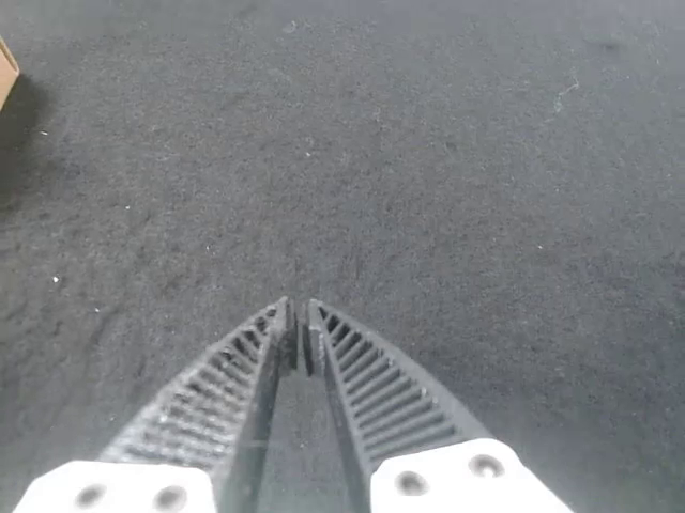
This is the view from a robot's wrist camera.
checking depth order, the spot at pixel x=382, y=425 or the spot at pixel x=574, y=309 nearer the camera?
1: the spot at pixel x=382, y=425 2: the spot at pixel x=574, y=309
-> 1
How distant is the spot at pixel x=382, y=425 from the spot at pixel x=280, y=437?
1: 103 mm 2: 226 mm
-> 1
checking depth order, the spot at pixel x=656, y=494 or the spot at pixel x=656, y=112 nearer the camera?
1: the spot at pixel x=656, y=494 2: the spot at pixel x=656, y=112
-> 1
